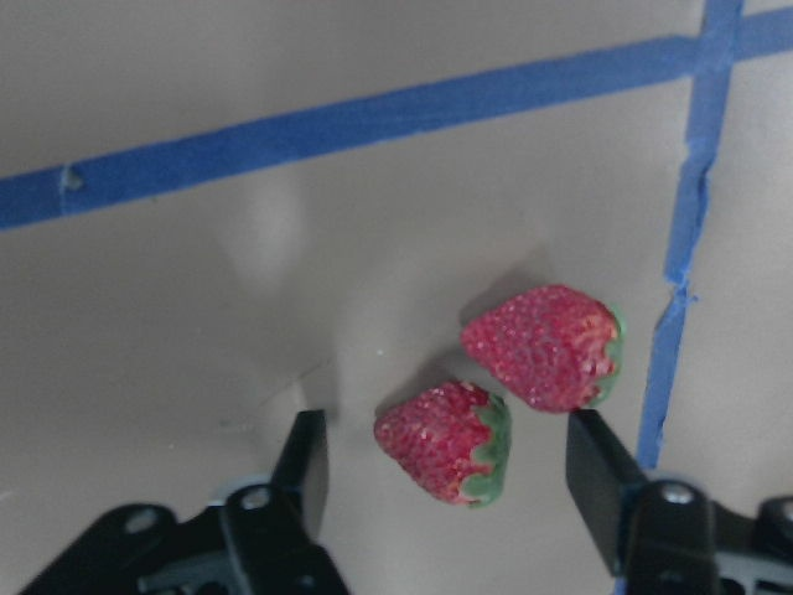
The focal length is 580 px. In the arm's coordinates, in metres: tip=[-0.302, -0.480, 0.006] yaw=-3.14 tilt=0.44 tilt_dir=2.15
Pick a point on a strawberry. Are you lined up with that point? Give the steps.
Strawberry: at (447, 436)
Going straight down, the gripper lands at: (447, 436)
Gap right in the picture ≈ -0.003 m
Gap up in the picture ≈ 0.012 m
Picture right, in the arm's axes = (cos(yaw), sin(yaw)) = (cos(-3.14), sin(-3.14)) = (-1.000, -0.002)
Picture up, in the arm's axes = (-sin(yaw), cos(yaw)) = (0.002, -1.000)
Move = gap right * picture right + gap up * picture up = -0.003 * (-1.000, -0.002) + 0.012 * (0.002, -1.000) = (0.003, -0.012) m
Goal = tip + move = (-0.302, -0.480) + (0.003, -0.012) = (-0.299, -0.492) m
Length of the move = sqrt(0.003^2 + (-0.012)^2) = 0.012 m
Lined up (within 0.02 m)? 0.012 < 0.02, so yes
